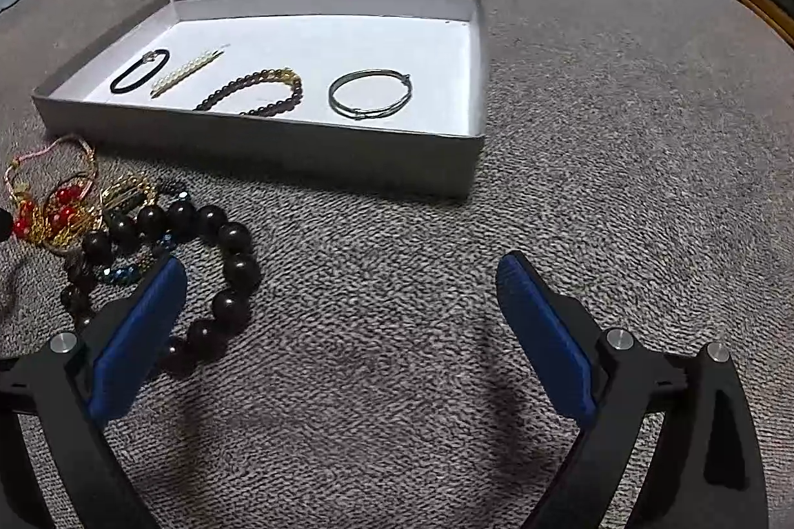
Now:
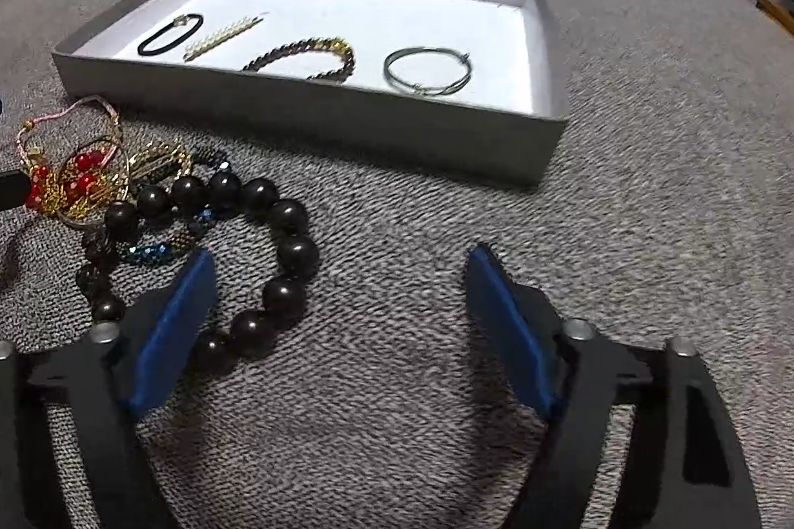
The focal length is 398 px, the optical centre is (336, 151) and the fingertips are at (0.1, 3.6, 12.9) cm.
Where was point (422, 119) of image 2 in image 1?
[353, 145]
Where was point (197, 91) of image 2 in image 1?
[161, 128]
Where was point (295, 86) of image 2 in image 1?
[242, 121]
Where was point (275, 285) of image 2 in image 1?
[221, 297]
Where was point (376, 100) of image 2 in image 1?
[311, 130]
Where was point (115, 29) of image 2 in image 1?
[90, 68]
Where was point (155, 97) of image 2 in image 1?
[125, 134]
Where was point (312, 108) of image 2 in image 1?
[258, 139]
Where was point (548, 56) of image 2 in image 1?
[481, 71]
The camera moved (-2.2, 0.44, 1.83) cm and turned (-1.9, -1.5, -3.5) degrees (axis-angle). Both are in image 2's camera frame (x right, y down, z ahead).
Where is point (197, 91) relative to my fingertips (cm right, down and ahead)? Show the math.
Match in image 1: (161, 128)
Lens distortion: too large to triangulate
Depth by eye ≈ 17.4 cm
Right of the camera ≈ -6.4 cm
Down from the camera ≈ -2.7 cm
Offset = (right, down, depth) - fingertips = (-6.4, -2.7, 17.4) - (0.1, 3.6, 12.9) = (-6.5, -6.3, 4.5) cm
Would closing now pinch that exact spot? no
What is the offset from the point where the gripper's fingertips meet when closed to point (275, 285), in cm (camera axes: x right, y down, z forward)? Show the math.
Match in image 1: (221, 297)
Lens distortion: too large to triangulate
Depth by eye ≈ 11.7 cm
Right of the camera ≈ -1.9 cm
Down from the camera ≈ 4.1 cm
Offset = (right, down, depth) - fingertips = (-1.9, 4.1, 11.7) - (0.1, 3.6, 12.9) = (-2.0, 0.5, -1.2) cm
Would closing now pinch that exact spot? maybe
